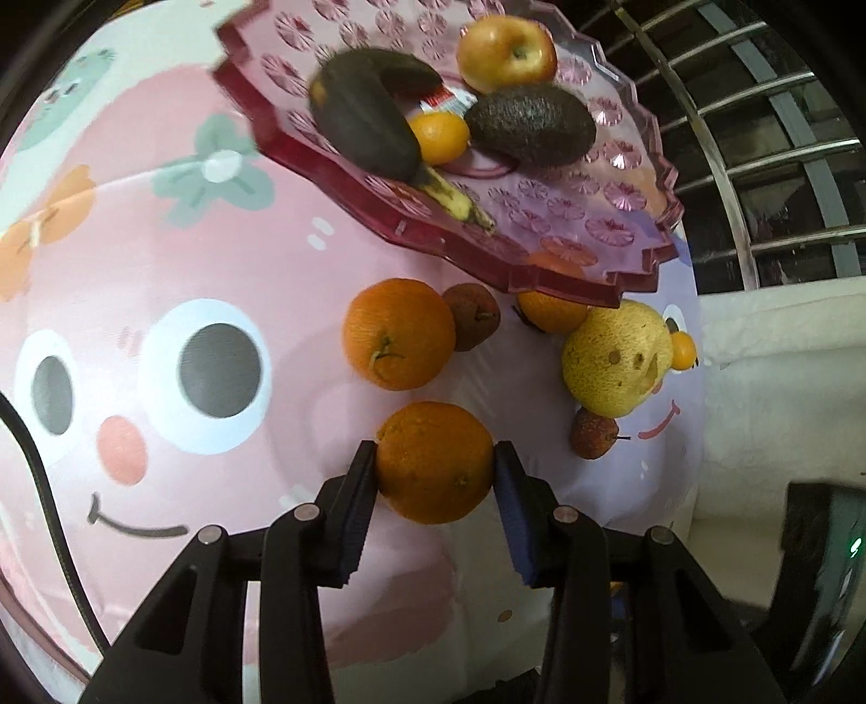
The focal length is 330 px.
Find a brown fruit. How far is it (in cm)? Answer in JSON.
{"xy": [472, 315], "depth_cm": 14.2}
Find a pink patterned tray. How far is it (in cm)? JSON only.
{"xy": [622, 228], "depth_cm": 15.3}
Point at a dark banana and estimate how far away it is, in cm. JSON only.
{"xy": [362, 129], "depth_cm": 8.9}
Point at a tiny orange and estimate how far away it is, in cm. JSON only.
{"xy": [683, 351], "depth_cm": 22.3}
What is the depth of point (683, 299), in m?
0.267
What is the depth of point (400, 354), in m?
0.118
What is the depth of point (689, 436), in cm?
27.4
